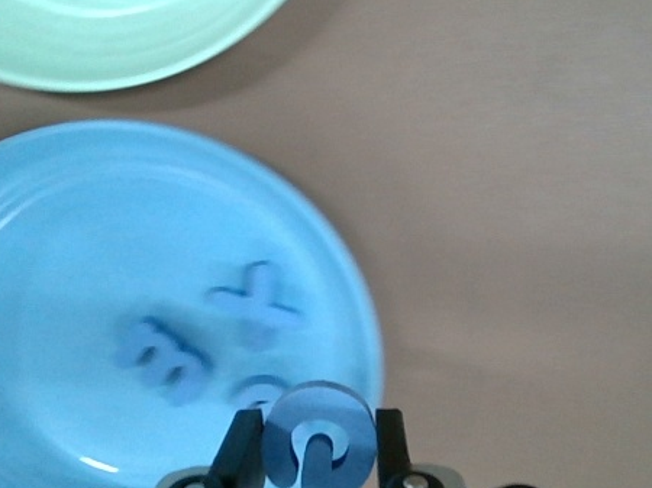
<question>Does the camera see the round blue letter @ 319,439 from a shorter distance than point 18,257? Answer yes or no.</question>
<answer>Yes.</answer>
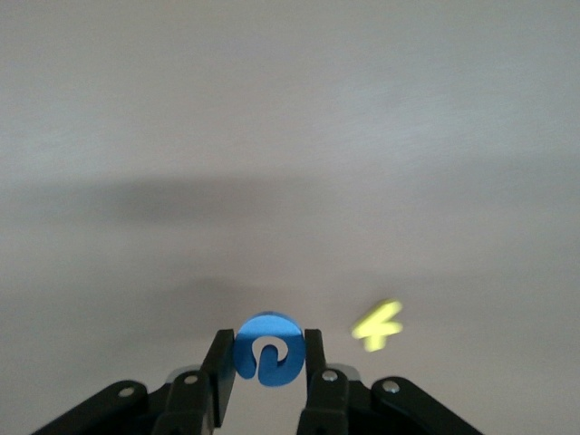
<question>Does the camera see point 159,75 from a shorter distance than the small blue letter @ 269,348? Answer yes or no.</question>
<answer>No.</answer>
